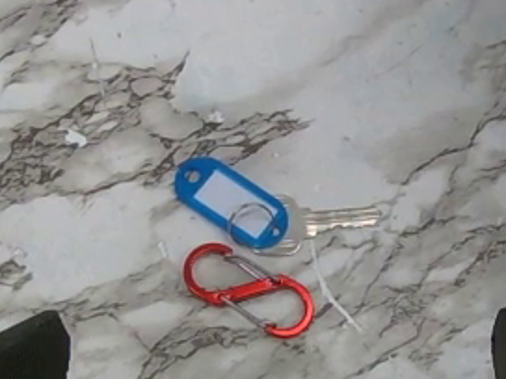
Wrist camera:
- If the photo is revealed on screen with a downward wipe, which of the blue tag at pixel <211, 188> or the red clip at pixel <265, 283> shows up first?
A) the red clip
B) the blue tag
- B) the blue tag
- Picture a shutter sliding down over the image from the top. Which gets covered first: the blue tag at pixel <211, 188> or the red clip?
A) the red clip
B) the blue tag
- B) the blue tag
